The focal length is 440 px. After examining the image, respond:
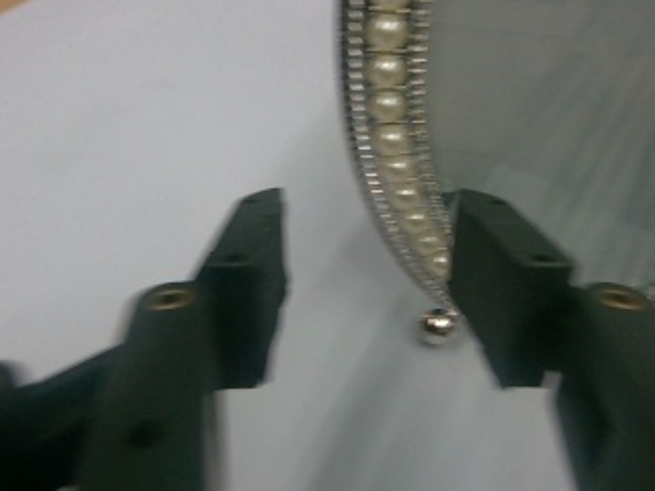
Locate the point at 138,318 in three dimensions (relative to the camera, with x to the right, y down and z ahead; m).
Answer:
(-0.030, 0.012, 0.072)

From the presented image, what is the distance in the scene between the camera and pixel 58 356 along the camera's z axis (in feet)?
0.463

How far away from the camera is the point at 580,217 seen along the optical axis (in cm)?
16.6

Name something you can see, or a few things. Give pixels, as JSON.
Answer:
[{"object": "mirror", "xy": [574, 123]}]

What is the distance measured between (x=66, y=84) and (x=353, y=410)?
22.3 centimetres

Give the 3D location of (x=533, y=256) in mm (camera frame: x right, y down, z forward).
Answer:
(36, 2, 77)

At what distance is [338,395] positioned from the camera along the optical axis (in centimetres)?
13.2

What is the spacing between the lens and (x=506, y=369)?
0.080 metres

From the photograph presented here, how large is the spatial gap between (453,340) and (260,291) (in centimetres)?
8.3

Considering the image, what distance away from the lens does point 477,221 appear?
0.293 feet

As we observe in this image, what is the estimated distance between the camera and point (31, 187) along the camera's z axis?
7.41 inches

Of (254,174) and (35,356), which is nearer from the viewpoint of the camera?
(35,356)

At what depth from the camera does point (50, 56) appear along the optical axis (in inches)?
9.94

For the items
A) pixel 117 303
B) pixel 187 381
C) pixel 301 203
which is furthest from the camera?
pixel 301 203

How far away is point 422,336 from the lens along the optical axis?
14.3cm

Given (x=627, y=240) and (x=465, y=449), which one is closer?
(x=465, y=449)

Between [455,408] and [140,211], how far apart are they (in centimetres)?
13.7

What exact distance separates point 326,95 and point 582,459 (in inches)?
7.69
